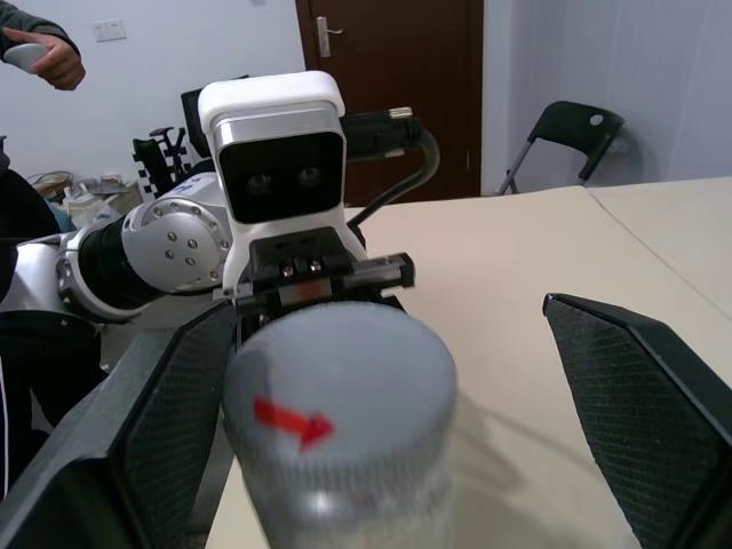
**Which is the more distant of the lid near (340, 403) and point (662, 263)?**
point (662, 263)

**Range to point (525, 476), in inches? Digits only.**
10.6

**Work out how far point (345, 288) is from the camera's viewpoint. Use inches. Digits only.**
6.2

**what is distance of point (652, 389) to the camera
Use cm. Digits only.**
6.7

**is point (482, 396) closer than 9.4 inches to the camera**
No

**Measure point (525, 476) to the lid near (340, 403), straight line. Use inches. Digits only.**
9.3

